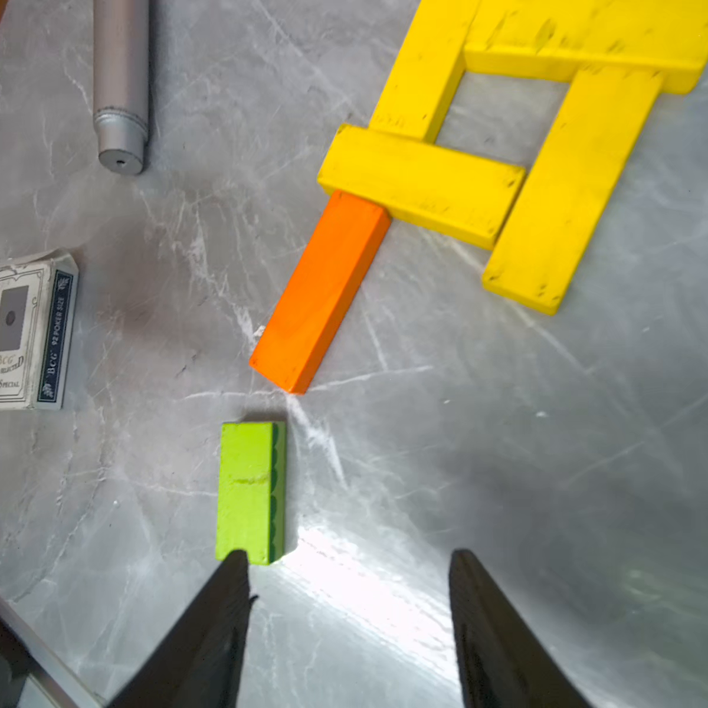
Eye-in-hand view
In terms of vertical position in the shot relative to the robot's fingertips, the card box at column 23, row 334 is further up.
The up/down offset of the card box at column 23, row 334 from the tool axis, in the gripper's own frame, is 2.0cm down.
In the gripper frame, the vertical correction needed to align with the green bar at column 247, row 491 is 5.0cm down.
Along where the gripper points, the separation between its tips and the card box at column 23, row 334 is 16.9cm.
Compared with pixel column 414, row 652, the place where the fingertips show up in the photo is higher.
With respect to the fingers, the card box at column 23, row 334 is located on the left.
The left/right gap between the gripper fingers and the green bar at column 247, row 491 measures 4.8cm left.
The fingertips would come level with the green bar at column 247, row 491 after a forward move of 7.3cm.
